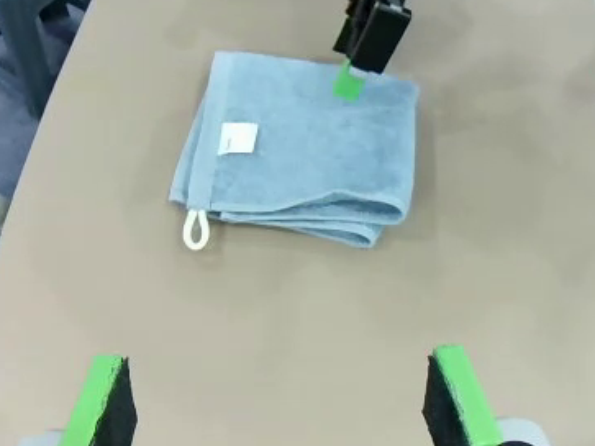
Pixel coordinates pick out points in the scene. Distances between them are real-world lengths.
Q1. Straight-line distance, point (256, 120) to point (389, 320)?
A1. 20.8 cm

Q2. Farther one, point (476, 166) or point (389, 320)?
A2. point (476, 166)

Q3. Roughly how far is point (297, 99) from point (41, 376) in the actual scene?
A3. 32.3 cm

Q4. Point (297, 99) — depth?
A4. 53.1 cm

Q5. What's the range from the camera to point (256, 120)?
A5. 51.8 cm

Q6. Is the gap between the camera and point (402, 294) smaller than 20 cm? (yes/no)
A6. no

